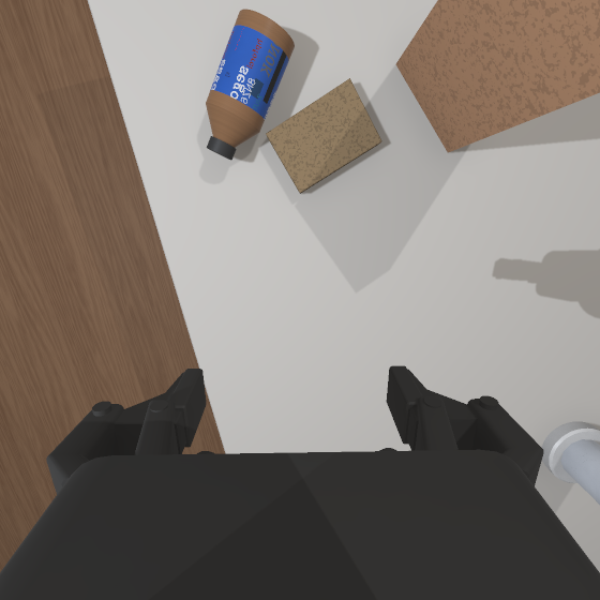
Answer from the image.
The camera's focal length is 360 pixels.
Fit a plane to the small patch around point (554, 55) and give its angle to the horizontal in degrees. Roughly 90°
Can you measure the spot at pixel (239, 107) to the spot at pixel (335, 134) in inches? Roughly 4.3 inches
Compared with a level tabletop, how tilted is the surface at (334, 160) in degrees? Roughly 0°
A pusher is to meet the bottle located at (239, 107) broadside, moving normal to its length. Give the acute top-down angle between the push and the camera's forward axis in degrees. Roughly 65°
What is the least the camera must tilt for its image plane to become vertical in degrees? Roughly 76°
